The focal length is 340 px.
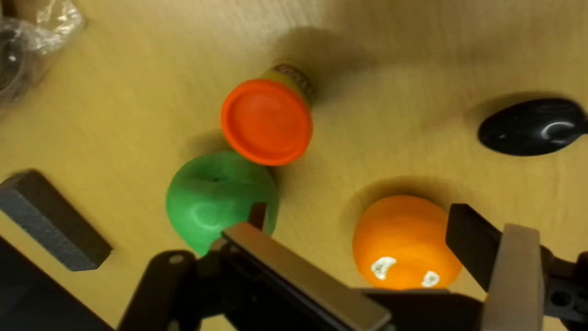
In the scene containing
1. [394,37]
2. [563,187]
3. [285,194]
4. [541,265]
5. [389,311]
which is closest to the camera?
[389,311]

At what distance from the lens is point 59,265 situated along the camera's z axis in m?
0.469

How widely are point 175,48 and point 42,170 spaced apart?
0.762ft

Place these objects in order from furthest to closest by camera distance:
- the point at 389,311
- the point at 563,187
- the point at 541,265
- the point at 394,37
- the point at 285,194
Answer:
the point at 285,194 > the point at 563,187 > the point at 394,37 > the point at 541,265 > the point at 389,311

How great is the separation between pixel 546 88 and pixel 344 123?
4.54 inches

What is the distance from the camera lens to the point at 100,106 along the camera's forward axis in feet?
0.907

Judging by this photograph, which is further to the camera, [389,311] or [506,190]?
[506,190]

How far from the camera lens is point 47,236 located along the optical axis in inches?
14.47

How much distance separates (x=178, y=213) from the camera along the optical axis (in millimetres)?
225

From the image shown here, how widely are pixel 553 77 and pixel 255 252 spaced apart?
18.6 centimetres

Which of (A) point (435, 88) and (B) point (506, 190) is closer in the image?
(A) point (435, 88)

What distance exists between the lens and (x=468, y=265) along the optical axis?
0.144 metres

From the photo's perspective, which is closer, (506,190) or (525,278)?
(525,278)

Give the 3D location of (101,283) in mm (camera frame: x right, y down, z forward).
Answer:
(-274, 164, 477)

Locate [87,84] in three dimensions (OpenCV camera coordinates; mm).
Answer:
(-163, -65, 266)

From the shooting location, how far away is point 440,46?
0.187m

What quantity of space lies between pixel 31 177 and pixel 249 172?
10.15 inches

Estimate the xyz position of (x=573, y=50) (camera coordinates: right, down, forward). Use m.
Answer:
(0.143, -0.060, 0.173)

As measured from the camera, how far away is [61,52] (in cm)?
25.0

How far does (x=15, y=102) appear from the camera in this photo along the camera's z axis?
274 mm

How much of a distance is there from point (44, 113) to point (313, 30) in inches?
9.99

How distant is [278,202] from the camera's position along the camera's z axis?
253 mm
